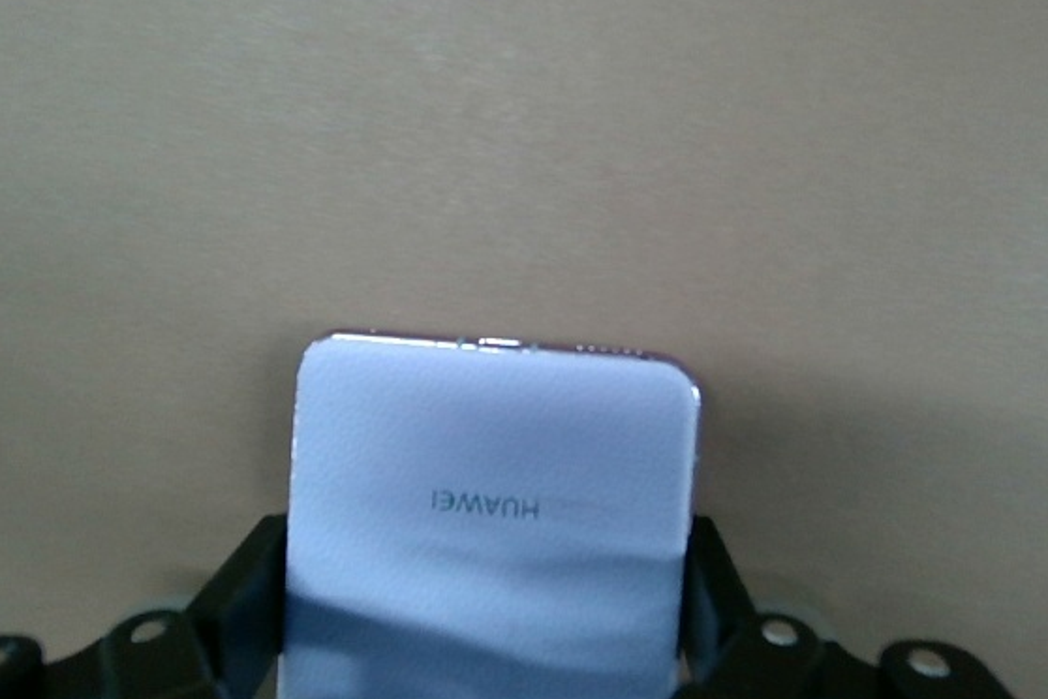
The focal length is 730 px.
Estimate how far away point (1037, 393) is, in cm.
14.6
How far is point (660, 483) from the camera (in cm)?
12.8
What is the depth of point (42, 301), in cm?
14.9
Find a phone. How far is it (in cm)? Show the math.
Location: (489, 519)
Endpoints: (287, 526), (685, 549)
Size in the image = √((685 - 287)² + (549 - 526)²) = 399 px
Actual size ≈ 7.1 cm
Distance = focal length × actual size / size in the image = 730 × 7.1 / 399 = 13.0 cm
